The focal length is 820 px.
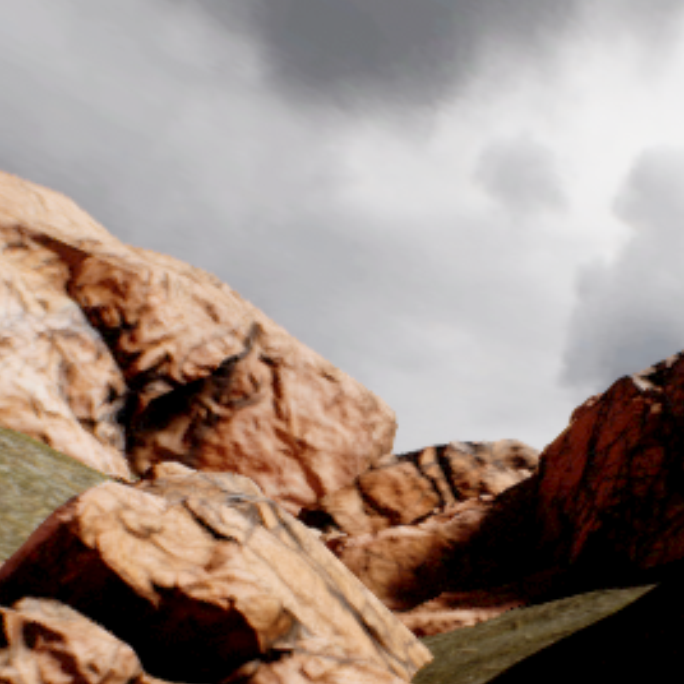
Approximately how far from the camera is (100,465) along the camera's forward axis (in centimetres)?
5181

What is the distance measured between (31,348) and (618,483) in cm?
3658

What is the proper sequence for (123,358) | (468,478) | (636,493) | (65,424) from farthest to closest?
(468,478)
(123,358)
(65,424)
(636,493)

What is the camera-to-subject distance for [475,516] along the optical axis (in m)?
37.4

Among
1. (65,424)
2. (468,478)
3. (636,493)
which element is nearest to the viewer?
(636,493)

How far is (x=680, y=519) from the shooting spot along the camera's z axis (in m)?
28.7

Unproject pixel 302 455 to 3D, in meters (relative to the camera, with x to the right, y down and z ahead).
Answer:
(-2.88, 9.32, 64.44)

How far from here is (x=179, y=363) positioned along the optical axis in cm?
6015

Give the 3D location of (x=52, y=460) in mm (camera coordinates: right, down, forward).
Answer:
(-13938, 6290, 42381)

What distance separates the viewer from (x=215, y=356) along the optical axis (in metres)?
62.0

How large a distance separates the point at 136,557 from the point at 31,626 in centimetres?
268

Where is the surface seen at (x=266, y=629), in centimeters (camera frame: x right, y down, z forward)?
(-154, 600, 1648)

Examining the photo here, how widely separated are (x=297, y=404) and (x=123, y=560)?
1941 inches

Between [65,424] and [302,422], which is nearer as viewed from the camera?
[65,424]

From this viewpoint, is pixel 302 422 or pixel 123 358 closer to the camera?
pixel 123 358

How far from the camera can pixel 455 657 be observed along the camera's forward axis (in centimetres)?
2135

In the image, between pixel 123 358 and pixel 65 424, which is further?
pixel 123 358

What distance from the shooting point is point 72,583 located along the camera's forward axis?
52.2 feet

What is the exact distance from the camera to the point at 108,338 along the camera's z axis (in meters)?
57.9

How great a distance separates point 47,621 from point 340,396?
53722 millimetres

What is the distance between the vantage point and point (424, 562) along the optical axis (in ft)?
111

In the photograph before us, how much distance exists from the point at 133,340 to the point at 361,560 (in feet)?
98.9

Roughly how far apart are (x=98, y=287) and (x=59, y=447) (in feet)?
42.8
